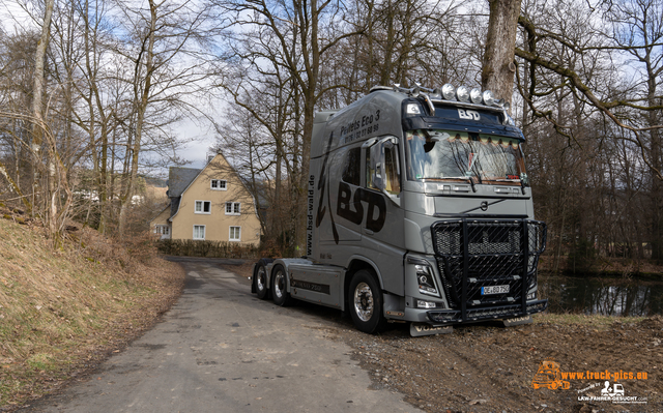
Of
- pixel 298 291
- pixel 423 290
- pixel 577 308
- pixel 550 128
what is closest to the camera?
pixel 423 290

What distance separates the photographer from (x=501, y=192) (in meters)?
6.65

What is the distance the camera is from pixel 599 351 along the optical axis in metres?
5.19

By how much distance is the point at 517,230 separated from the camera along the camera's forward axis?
260 inches

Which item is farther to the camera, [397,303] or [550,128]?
[550,128]

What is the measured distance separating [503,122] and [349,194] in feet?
8.99

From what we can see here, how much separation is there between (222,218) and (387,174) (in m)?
41.7

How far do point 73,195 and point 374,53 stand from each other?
12.6 metres

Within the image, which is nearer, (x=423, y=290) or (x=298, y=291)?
(x=423, y=290)

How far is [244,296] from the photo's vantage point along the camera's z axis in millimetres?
12570

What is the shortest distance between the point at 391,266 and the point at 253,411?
3.21m

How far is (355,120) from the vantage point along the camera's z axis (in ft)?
26.1

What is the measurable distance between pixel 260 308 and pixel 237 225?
124 feet

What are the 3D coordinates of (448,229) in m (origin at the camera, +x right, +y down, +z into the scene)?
(1.60, 0.31, 6.17)

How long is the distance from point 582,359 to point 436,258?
2.04 meters

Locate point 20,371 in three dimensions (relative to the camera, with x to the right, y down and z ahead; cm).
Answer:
(-321, 170, 463)

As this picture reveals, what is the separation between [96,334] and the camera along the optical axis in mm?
6664

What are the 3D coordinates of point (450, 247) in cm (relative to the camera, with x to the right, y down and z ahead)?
(163, 57, 616)

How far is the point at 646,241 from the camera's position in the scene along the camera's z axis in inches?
1196

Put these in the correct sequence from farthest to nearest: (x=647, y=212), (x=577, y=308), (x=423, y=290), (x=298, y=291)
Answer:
(x=647, y=212) > (x=577, y=308) > (x=298, y=291) > (x=423, y=290)

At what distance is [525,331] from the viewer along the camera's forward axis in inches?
257

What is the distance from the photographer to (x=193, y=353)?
5750mm

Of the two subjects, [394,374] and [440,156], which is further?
[440,156]
